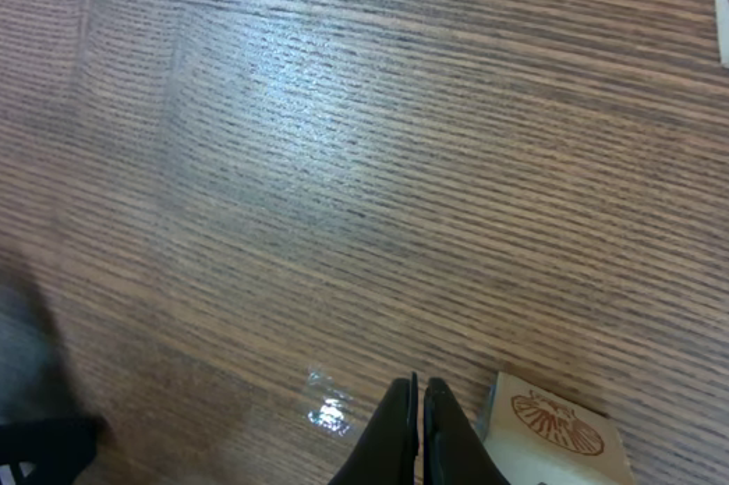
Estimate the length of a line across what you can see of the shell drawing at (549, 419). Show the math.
Real size ≈ 2.2 cm
Endpoints: (511, 400), (604, 446)
Size in the image = √((604 − 511)² + (446 − 400)²) = 104 px
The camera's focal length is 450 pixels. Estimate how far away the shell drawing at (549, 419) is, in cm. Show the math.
Depth = focal length × real size ÷ size in the image = 450 × 2.2 ÷ 104 = 9.5 cm
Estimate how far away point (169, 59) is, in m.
0.132
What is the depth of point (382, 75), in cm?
11.6
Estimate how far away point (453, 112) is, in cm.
11.3
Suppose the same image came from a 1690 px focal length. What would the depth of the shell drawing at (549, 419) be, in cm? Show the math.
Depth = focal length × real size ÷ size in the image = 1690 × 2.2 ÷ 104 = 35.8 cm
